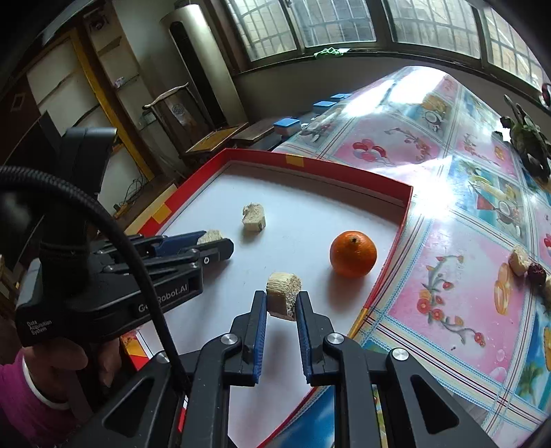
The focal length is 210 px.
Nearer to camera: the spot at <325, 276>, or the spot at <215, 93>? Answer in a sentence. When the spot at <325, 276> and the spot at <215, 93> are compared by distance to the camera, the closer is the spot at <325, 276>.
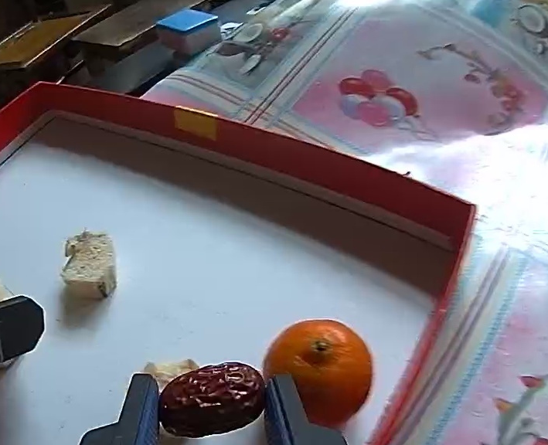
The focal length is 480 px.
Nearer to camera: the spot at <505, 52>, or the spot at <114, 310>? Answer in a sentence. When the spot at <505, 52> and the spot at <114, 310> are compared by distance to the camera, the closer is the spot at <114, 310>.
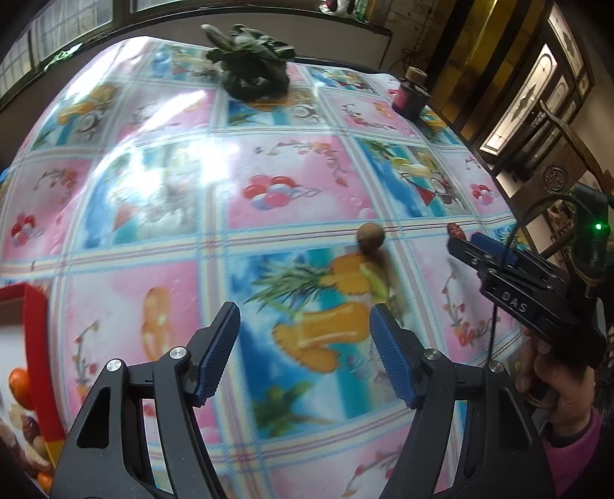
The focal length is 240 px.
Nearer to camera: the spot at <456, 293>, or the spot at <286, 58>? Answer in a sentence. When the spot at <456, 293> and the spot at <286, 58> are compared by distance to the camera, the closer is the spot at <456, 293>.
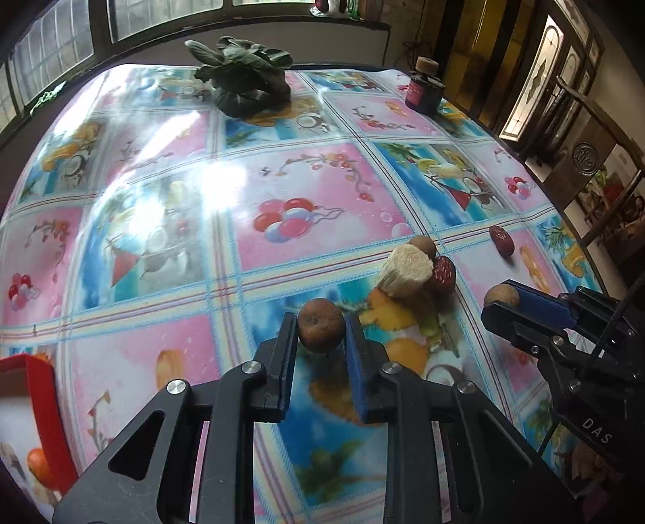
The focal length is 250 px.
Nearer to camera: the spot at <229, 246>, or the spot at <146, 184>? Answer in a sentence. When the spot at <229, 246> and the spot at <146, 184> are compared by distance to the camera, the closer is the spot at <229, 246>.
